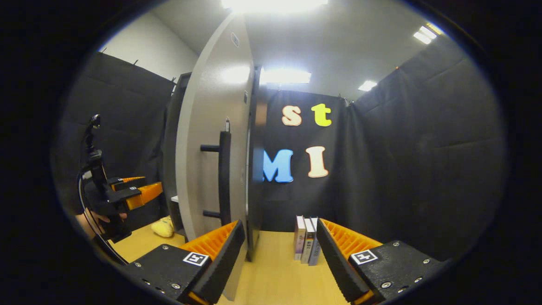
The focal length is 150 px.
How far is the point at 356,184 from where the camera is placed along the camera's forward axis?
3.296 feet

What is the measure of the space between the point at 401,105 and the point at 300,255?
41.19 inches

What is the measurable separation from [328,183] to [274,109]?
35.23 inches

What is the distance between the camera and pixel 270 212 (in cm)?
110.6

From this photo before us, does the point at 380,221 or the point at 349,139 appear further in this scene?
the point at 349,139

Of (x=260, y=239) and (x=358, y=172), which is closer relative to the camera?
(x=260, y=239)

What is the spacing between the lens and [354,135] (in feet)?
3.77

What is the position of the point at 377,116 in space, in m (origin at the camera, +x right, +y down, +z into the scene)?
(0.754, -0.299, 0.829)

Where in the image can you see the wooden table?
[278,281]

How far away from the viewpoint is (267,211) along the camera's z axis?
110.9 cm

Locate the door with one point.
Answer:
[213,124]

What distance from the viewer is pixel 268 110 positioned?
134.2cm

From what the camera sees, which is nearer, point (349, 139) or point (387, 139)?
point (387, 139)

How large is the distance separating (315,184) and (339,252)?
1.15m

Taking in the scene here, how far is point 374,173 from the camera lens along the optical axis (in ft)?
2.73

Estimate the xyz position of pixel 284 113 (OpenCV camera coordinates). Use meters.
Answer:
(0.120, -0.406, 1.335)

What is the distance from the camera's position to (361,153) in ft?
3.40

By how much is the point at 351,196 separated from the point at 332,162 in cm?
36.8

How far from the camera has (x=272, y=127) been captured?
1.29m
